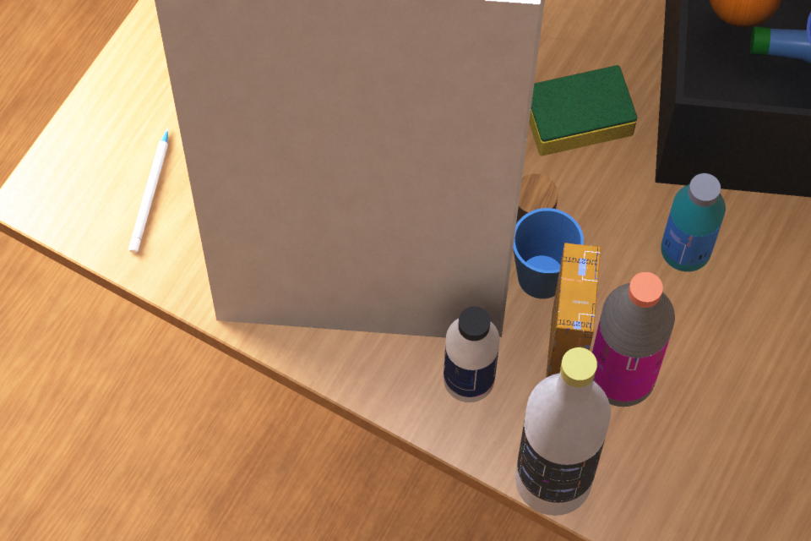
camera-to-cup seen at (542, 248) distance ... 2.1 meters
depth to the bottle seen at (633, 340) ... 1.9 meters
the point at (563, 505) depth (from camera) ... 2.0 meters
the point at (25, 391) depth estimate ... 2.7 meters
